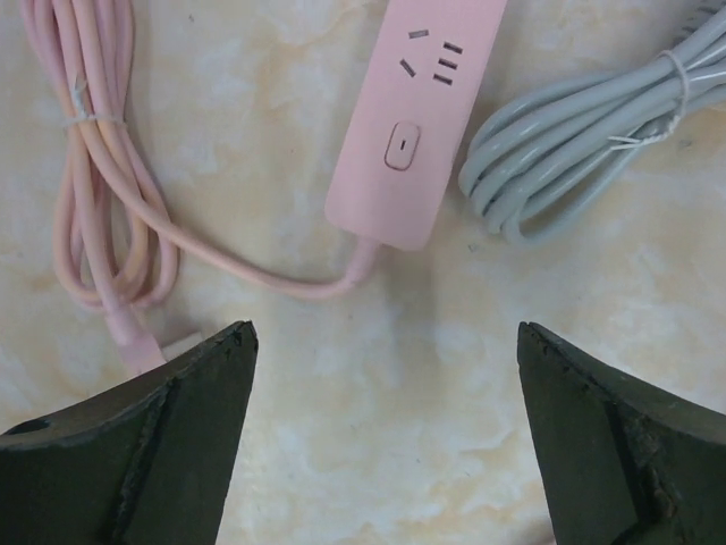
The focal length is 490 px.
- Find the depth of the spot at pixel column 191, row 118.
- 9.3 inches.
- Find the depth of the spot at pixel column 666, row 525.
- 2.7 inches.
- Find the depth of the pink power strip near column 421, row 114.
- 7.5 inches.
- Find the depth of the spot at pixel column 230, row 505.
- 9.3 inches.
- Find the depth of the spot at pixel column 0, row 119.
- 9.9 inches.
- Find the depth of the spot at pixel column 686, row 435.
- 2.6 inches.
- Quick sanity check: the spot at pixel column 429, row 94 more than 3 inches out from the camera?
- Yes.
